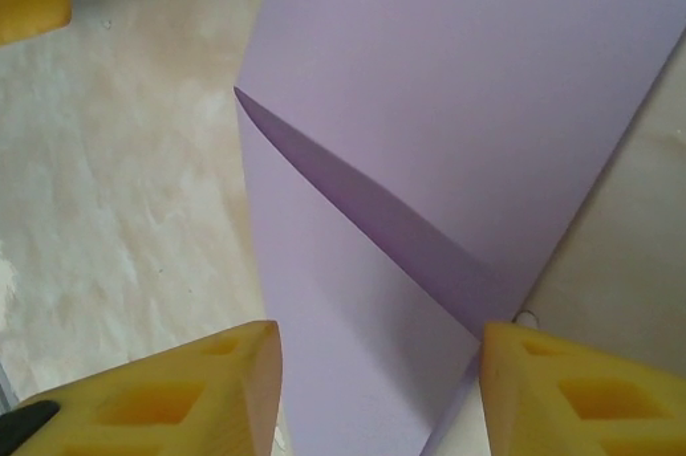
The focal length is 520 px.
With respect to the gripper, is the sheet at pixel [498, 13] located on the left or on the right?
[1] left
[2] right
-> 2
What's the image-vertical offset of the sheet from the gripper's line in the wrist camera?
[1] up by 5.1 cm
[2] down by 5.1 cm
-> 1
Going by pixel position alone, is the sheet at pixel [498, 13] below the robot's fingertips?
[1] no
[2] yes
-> 1
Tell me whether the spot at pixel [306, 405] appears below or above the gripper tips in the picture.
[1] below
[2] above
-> 1
